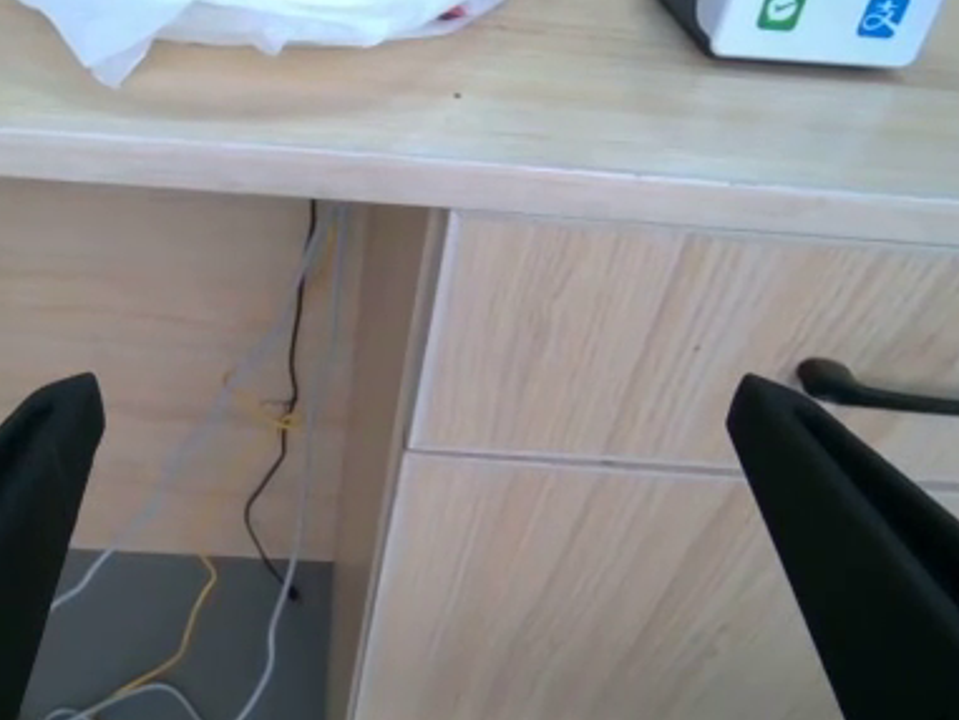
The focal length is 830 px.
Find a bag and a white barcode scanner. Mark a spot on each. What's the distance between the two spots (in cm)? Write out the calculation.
Bag: pixel (114, 6), depth ~ 28.0 cm
White barcode scanner: pixel (796, 13), depth ~ 33.5 cm
Difference across the image ~ 26.5 cm
Depth difference = 33.5 - 28.0 = 5.5 cm
Straight-line distance = sqrt(difference across the image**2 + depth difference**2) = sqrt(26.5**2 + 5.5**2) = 27.1 cm
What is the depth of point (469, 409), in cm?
37.8
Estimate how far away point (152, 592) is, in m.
1.22
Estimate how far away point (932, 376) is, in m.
0.36
